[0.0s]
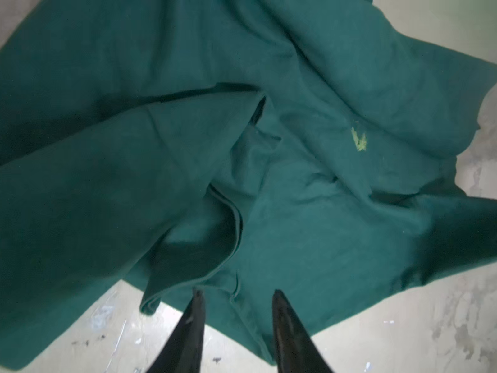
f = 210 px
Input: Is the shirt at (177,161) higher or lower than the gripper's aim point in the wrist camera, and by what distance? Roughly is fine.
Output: 0.04 meters up.
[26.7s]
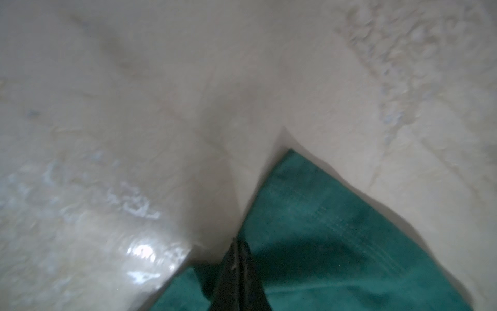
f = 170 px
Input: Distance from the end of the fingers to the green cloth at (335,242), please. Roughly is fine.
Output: 0.06 meters.
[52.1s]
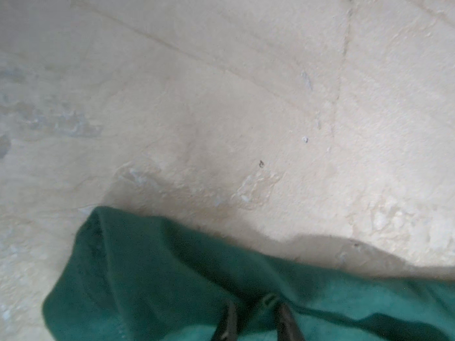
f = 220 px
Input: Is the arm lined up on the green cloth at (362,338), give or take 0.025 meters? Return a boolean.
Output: False
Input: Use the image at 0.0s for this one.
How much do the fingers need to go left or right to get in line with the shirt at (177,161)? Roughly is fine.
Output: 0.04 meters left.
